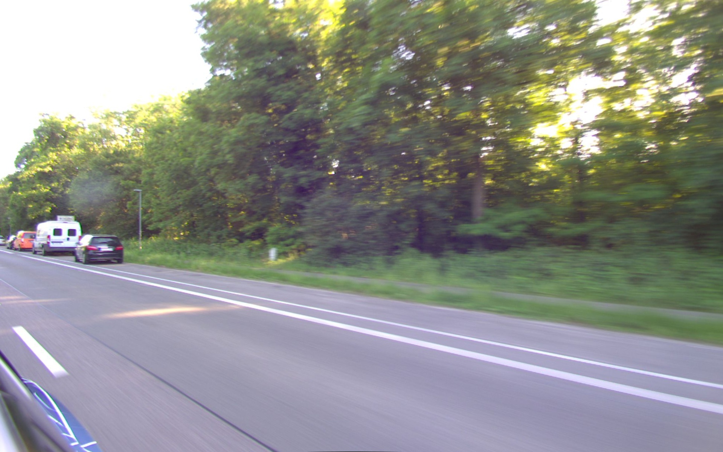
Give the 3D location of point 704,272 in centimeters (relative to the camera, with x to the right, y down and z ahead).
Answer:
(867, 116, 935)

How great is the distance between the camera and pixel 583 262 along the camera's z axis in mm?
11709

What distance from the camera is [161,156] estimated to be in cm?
3163

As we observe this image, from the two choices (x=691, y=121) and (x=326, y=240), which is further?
(x=326, y=240)

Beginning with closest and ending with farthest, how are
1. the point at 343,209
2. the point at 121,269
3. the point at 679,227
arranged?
1. the point at 679,227
2. the point at 343,209
3. the point at 121,269

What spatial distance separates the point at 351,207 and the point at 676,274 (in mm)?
11159

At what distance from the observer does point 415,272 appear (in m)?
13.3

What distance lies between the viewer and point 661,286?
9457 millimetres

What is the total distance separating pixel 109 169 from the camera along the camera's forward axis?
124ft

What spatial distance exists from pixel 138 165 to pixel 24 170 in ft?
112

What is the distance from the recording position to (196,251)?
1032 inches

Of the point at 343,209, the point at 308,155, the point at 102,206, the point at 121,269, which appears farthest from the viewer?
the point at 102,206

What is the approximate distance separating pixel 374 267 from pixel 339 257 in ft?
8.93

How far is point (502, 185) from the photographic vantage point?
16.7 metres

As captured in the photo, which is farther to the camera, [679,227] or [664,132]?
[664,132]

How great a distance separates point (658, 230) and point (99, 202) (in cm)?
4272

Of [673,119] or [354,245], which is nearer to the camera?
[673,119]

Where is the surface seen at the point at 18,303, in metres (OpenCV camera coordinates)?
(-7.25, 1.63, 8.07)

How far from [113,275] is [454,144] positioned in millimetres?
13913

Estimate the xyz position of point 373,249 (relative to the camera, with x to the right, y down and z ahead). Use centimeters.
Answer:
(79, 108, 1646)

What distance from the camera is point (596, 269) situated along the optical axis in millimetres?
10932

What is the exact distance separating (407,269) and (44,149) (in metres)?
70.2

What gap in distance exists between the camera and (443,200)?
14.4m
